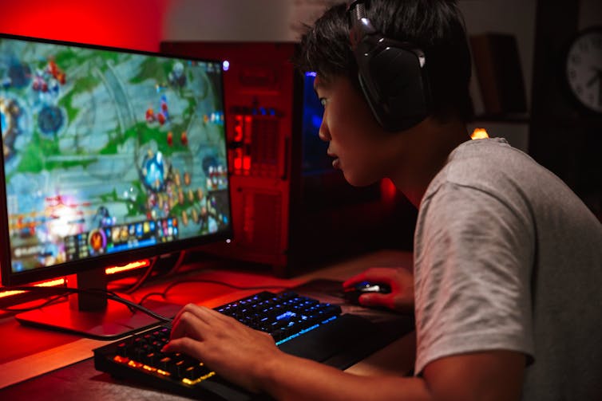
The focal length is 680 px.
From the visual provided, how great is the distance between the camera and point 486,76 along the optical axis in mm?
2369

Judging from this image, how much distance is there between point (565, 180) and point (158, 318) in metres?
2.03

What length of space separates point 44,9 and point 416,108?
33.2 inches

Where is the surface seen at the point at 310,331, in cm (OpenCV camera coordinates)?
(2, 20, 102)

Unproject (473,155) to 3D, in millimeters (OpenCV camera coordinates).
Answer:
(200, -53, 782)

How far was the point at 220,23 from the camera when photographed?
5.84ft

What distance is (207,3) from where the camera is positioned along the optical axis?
1.73 m

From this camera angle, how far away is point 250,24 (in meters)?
1.87

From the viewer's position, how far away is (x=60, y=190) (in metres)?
1.04

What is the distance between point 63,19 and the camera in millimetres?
1359

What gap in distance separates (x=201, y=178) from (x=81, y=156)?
0.29m

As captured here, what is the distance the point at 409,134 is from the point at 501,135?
181cm

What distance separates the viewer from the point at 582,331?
2.54 feet

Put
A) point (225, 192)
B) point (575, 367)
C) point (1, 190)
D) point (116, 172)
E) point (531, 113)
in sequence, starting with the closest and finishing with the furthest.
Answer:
point (575, 367)
point (1, 190)
point (116, 172)
point (225, 192)
point (531, 113)

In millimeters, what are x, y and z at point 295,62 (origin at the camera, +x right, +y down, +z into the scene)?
(-8, -210, 1027)

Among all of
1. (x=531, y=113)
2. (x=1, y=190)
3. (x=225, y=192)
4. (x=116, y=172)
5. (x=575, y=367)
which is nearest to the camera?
(x=575, y=367)

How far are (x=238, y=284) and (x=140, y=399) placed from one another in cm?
60

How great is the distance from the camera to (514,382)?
66 cm

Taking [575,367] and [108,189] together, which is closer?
[575,367]

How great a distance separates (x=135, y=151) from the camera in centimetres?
117

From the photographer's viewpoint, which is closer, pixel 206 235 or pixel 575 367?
pixel 575 367

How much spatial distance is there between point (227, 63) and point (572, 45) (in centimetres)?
155

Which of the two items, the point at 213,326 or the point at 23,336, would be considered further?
the point at 23,336
